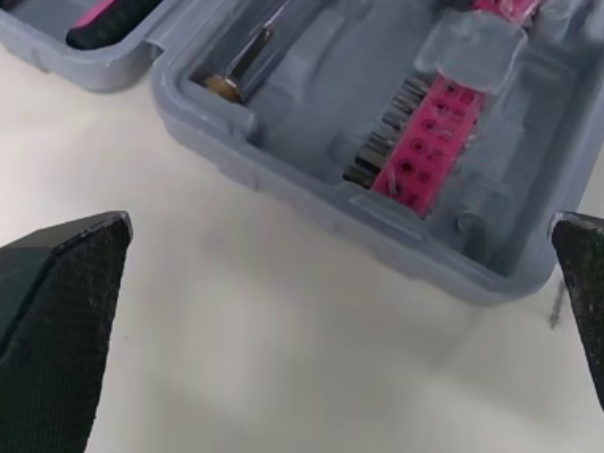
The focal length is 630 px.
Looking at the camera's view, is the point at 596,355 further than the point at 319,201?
No

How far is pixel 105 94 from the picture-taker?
7.18 inches

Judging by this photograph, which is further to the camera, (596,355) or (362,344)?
(362,344)

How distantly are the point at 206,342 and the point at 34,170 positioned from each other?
69mm

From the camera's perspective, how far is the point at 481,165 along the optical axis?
0.598ft

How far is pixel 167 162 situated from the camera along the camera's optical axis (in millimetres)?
177

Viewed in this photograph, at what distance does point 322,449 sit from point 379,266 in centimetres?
5.0

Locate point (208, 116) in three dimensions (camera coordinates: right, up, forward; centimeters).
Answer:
(-2.5, 2.9, 16.3)

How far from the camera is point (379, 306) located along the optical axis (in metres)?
0.17

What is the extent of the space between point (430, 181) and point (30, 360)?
0.12 meters

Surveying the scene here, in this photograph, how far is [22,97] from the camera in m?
0.18

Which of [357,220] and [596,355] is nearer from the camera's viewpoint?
[596,355]

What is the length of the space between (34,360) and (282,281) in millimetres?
104

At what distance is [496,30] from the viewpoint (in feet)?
0.63

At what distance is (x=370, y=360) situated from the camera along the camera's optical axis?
0.16 m

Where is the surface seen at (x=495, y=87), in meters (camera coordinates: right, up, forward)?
(0.057, 0.041, 0.184)

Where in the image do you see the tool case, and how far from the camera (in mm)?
[300,175], 160 mm

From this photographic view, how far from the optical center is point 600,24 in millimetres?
203
